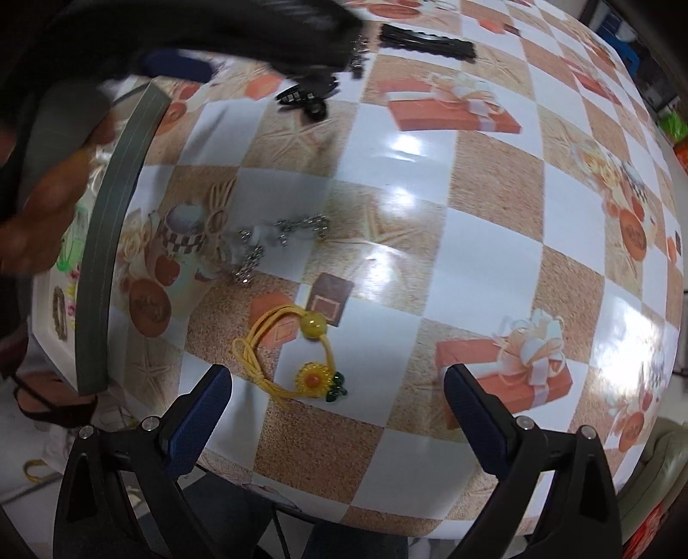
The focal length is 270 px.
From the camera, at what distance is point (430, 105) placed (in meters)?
0.135

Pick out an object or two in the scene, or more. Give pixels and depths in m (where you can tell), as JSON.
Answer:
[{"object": "silver chain", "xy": [255, 255]}, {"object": "grey-rimmed tray", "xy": [107, 240]}, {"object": "sunflower", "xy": [313, 380], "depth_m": 0.128}]

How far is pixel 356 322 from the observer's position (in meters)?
0.135

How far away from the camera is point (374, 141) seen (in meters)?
0.139

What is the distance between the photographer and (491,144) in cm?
12.8

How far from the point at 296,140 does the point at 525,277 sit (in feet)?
0.529

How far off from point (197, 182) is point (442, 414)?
0.705 ft

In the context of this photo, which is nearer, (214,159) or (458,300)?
(458,300)

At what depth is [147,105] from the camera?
5.70 inches

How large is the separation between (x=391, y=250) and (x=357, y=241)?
0.061ft

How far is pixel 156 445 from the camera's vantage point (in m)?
0.054

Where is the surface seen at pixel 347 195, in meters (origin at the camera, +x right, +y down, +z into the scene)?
(0.006, -0.055, 0.140)

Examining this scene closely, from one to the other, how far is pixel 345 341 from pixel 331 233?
0.058 metres

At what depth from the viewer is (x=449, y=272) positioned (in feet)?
0.428

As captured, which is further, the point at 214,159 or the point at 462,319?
the point at 214,159

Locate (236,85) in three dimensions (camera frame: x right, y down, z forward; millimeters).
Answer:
(-84, -172, 158)

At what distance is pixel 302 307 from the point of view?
14.0 centimetres
